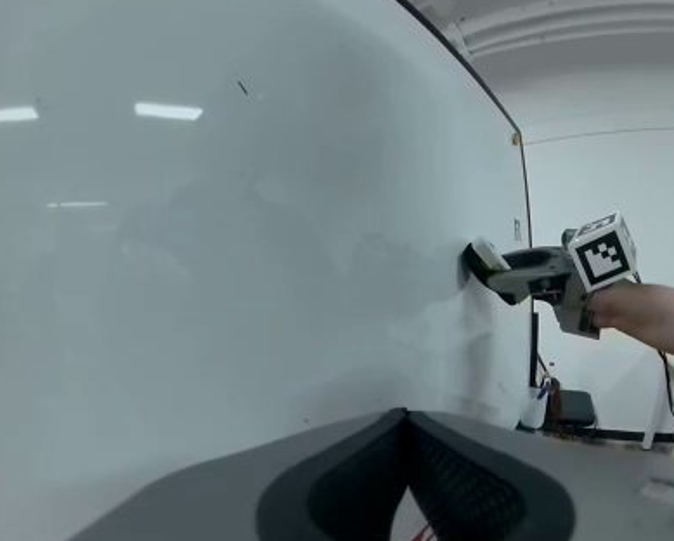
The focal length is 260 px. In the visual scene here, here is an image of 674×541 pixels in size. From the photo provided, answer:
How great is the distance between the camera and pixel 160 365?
0.14 m

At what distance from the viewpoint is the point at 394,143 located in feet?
0.88

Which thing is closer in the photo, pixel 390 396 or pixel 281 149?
pixel 281 149

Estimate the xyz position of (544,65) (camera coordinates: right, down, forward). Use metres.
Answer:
(1.466, -1.617, 1.289)

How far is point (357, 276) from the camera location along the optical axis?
0.762 feet

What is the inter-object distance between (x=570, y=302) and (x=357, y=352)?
274 mm

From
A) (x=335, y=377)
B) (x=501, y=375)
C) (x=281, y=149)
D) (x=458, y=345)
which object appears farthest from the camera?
(x=501, y=375)

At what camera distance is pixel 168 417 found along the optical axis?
0.14 metres

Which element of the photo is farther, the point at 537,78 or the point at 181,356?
the point at 537,78

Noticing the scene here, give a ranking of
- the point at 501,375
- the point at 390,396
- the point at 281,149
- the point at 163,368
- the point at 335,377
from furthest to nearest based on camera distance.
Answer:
the point at 501,375 > the point at 390,396 > the point at 335,377 > the point at 281,149 > the point at 163,368

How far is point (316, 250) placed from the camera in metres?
0.21

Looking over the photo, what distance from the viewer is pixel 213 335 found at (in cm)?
16.0

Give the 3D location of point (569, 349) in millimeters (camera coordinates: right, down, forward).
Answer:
(1491, 521, 1240)

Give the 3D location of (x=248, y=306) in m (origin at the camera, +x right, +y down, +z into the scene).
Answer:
(-0.059, 0.023, 0.174)

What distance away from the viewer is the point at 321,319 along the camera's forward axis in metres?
0.21

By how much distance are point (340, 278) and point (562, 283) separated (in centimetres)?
27.7

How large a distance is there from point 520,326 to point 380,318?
0.54 m

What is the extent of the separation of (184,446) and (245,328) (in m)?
0.09

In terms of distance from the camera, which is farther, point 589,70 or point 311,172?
point 589,70

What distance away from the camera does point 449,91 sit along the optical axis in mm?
357

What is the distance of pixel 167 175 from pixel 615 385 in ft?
7.15

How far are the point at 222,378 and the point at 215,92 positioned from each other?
18.8 cm

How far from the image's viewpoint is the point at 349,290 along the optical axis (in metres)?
0.23
